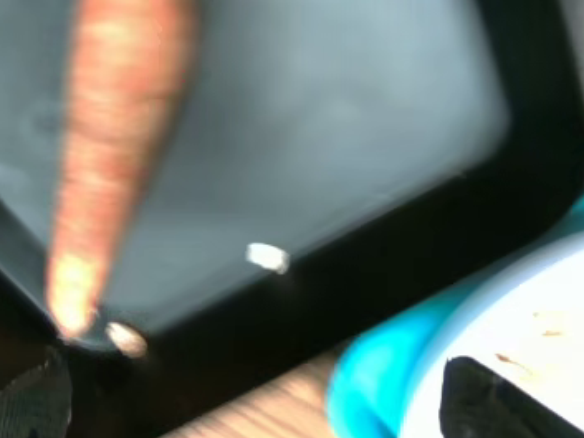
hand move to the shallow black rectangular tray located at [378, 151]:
right: 4.0 centimetres; up: 0.7 centimetres; forward: 8.9 centimetres
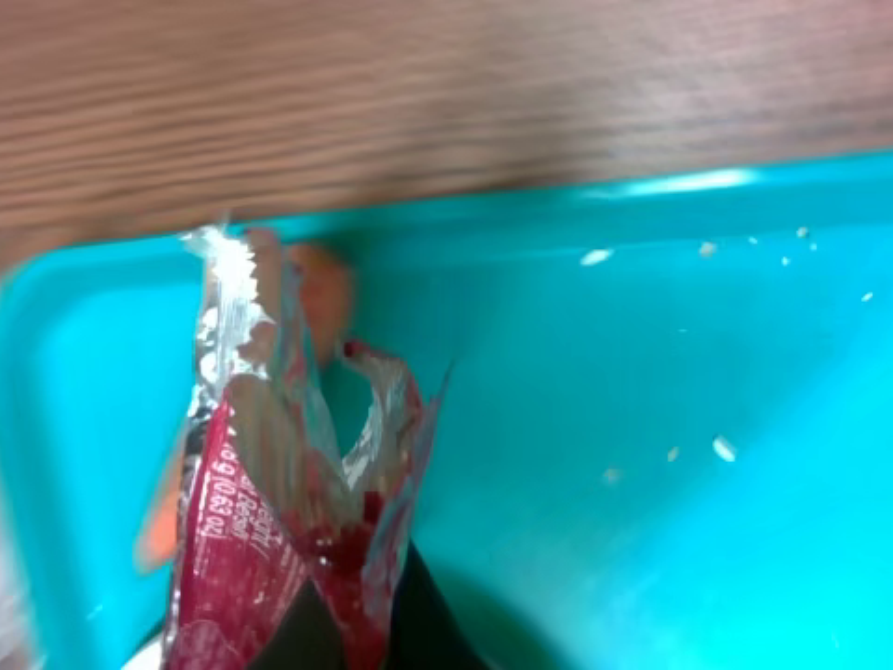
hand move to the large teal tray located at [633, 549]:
right: 7.4 centimetres; down: 5.5 centimetres; forward: 5.3 centimetres
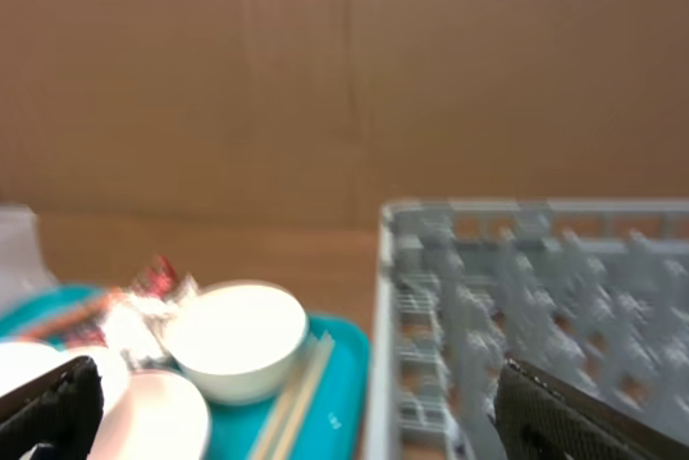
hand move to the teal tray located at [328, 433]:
right: 2.2 centimetres; down: 19.0 centimetres; forward: 14.1 centimetres
